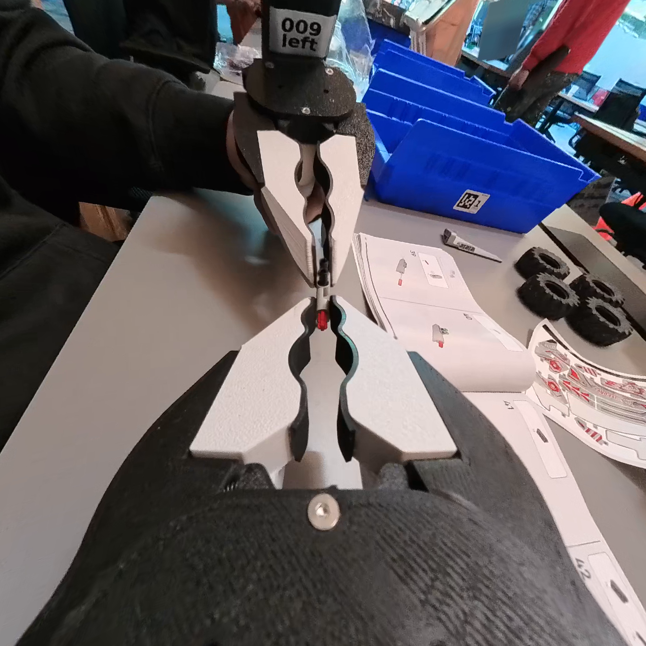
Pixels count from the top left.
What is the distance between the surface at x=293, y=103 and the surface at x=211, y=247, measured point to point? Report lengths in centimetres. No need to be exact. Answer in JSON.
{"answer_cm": 13}
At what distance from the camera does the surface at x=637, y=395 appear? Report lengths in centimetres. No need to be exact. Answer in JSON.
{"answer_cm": 25}
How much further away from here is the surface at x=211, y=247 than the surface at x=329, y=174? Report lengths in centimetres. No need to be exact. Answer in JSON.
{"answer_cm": 7}
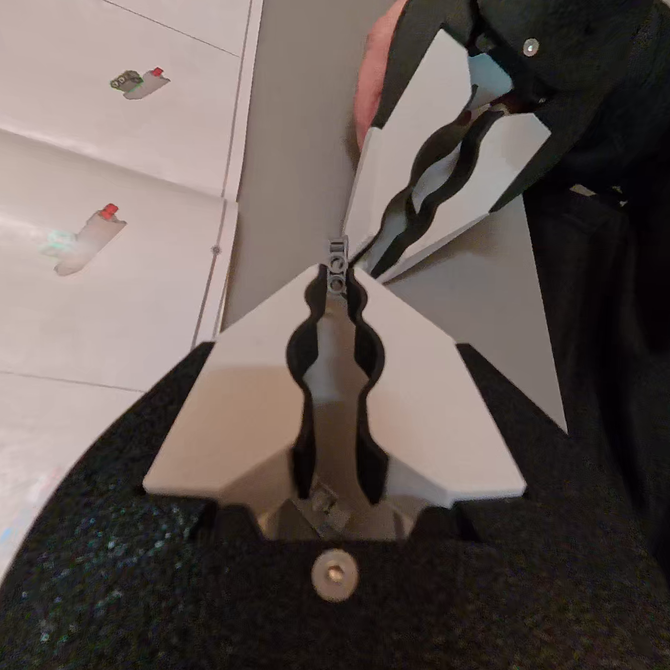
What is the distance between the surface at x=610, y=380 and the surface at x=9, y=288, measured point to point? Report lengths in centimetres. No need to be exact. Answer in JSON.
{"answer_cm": 31}
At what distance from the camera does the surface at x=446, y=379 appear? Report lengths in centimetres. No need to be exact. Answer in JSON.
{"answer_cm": 9}
